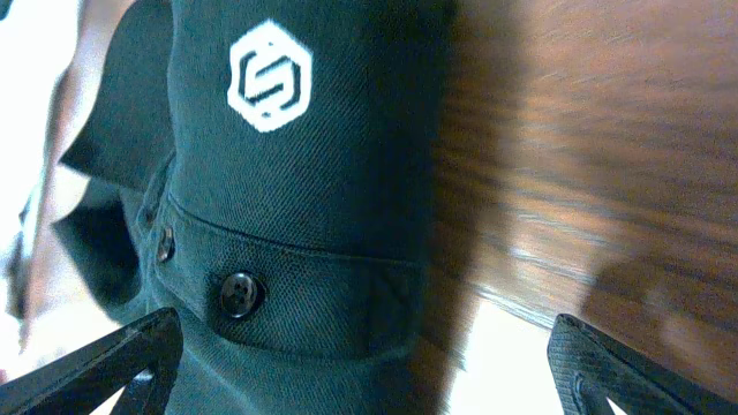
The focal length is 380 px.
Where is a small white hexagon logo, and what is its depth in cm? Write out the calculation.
Position in the image: (270, 87)
Opposite edges: (239, 110), (299, 44)
Apparent span = √((299 − 239)² + (110 − 44)²) = 89 px
Real span ≈ 2.5 cm
Distance = focal length × real span ÷ apparent span = 380 × 2.5 ÷ 89 = 10.7 cm
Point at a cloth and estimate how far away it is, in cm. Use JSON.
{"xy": [249, 149], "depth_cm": 10.4}
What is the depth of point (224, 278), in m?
0.106
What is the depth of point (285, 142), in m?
0.100
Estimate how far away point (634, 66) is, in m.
0.099
